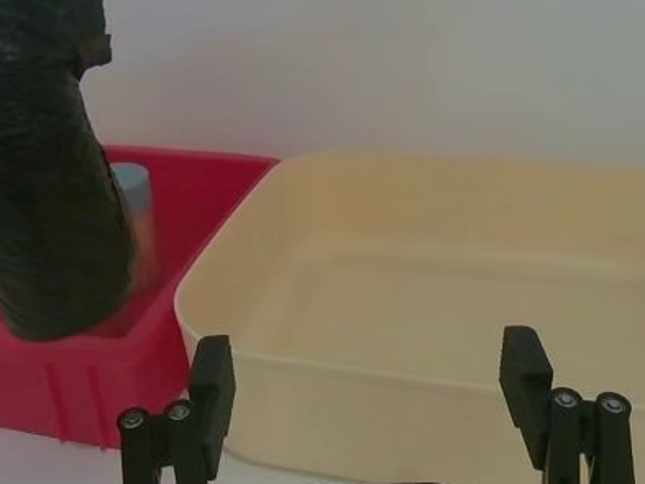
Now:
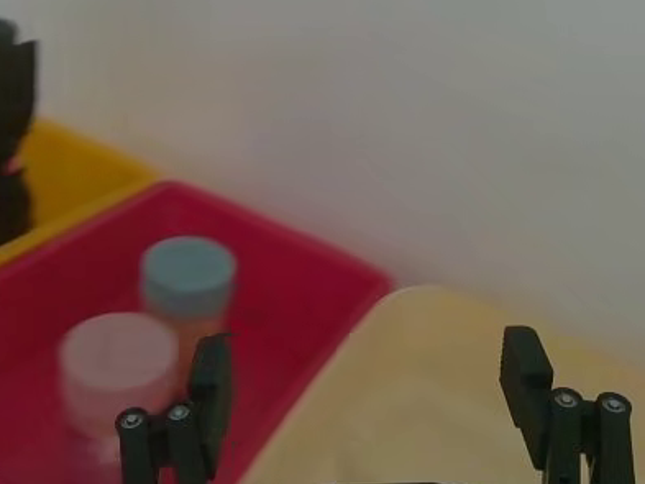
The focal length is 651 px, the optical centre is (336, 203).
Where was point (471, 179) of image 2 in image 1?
[317, 70]
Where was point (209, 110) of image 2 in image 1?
[92, 87]
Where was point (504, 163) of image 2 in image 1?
[336, 47]
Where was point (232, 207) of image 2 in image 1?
[133, 149]
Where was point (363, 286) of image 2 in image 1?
[255, 172]
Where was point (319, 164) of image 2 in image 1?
[196, 101]
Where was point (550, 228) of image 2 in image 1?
[387, 88]
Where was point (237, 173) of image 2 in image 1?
[131, 134]
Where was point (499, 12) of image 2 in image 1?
out of view
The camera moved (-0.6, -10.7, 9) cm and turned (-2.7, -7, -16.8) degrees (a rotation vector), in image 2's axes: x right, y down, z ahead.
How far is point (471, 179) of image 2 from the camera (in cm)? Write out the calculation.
Match in image 1: (317, 70)
Lens distortion: small
Corrected for the turn = (317, 70) rotated by (2.7, 7, 16.8) degrees = (440, 49)
Parallax in y = 49 - 179 = -130 px
Pixels from centre = 49 - 203 = -154 px
Depth = (focal length * move down - pixels from centre * move ahead) / parallax = (651 * (-10.7) - (-154) * 9) / (-130) = (-6965.7 - (-1386)) / (-130) = -5579.7 / (-130) = 42.9 cm
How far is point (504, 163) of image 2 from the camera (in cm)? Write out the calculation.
Match in image 1: (336, 47)
Lens distortion: small
Corrected for the turn = (336, 47) rotated by (2.7, 7, 16.8) degrees = (466, 31)
Parallax in y = 31 - 163 = -132 px
Pixels from centre = 31 - 203 = -172 px
Depth = (focal length * move down - pixels from centre * move ahead) / parallax = (651 * (-10.7) - (-172) * 9) / (-132) = (-6965.7 - (-1548)) / (-132) = -5417.7 / (-132) = 41.0 cm
